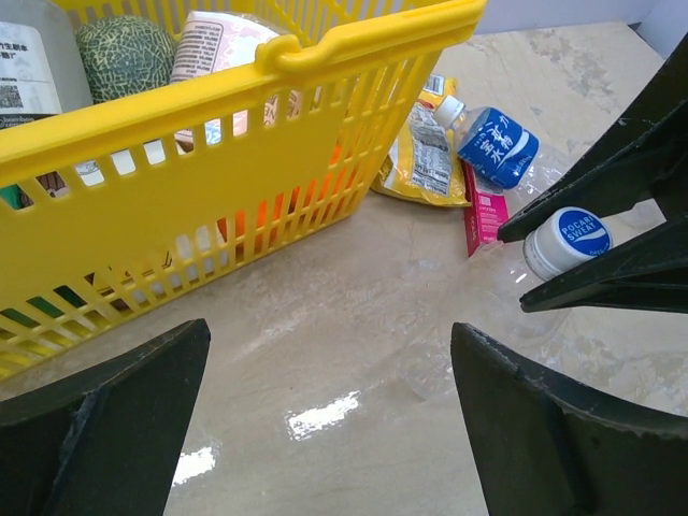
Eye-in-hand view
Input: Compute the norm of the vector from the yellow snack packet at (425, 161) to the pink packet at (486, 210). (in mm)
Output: about 85 millimetres
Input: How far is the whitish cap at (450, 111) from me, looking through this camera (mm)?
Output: about 439 millimetres
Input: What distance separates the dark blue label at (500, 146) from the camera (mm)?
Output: about 430 millimetres
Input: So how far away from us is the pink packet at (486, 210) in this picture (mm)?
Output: about 443 millimetres
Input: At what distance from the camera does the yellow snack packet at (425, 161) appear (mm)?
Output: about 461 millimetres
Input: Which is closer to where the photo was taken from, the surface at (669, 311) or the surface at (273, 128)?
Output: the surface at (669, 311)
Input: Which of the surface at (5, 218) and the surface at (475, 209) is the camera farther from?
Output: the surface at (475, 209)
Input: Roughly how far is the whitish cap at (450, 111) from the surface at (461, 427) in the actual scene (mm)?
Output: about 312 millimetres
